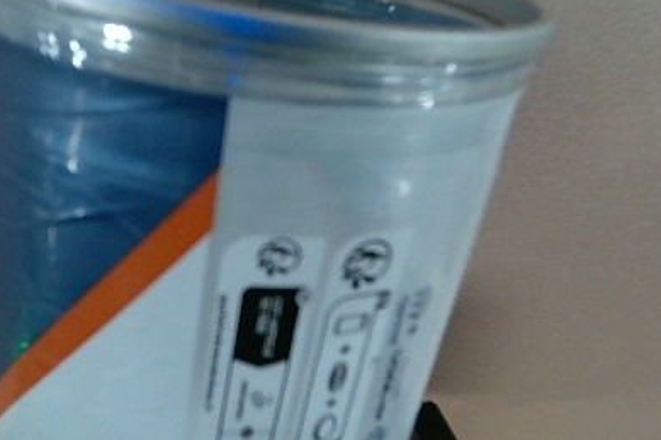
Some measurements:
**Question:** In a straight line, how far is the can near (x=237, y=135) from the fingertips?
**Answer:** 0.104 meters.

